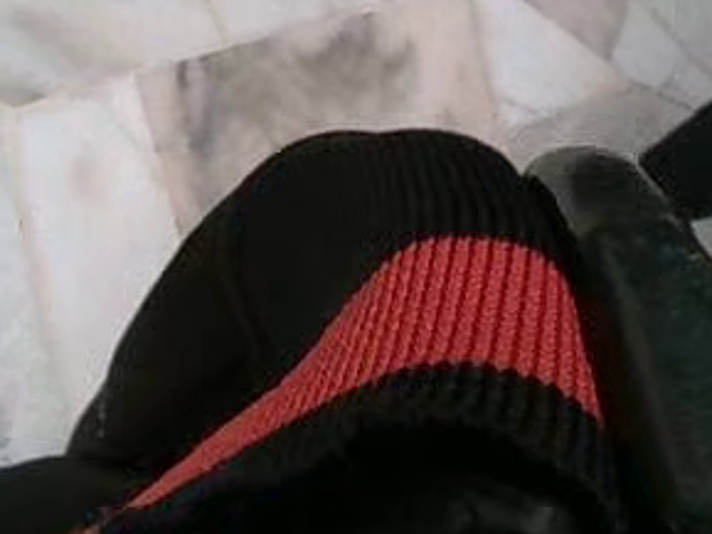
* **the spot at (572, 247) depth:** 0.070 metres.
* **depth reading for the spot at (129, 188):** 0.867 metres.
* **the spot at (65, 65) camera depth:** 0.889 metres.
* **the spot at (604, 50) distance from lens:** 1.068 metres.
